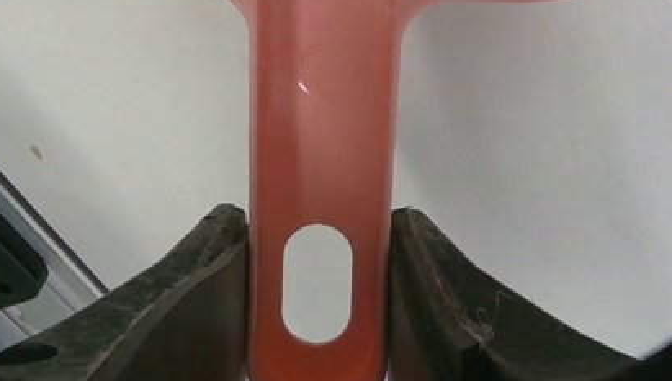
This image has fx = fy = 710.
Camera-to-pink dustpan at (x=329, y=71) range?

4.8 in

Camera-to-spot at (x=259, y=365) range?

5.2 in

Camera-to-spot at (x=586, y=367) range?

2.7 in

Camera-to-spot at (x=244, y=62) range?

8.2 in

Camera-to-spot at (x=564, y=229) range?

9.4 in

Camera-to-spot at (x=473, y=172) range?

9.0 in

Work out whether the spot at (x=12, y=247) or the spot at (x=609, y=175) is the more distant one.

the spot at (x=12, y=247)

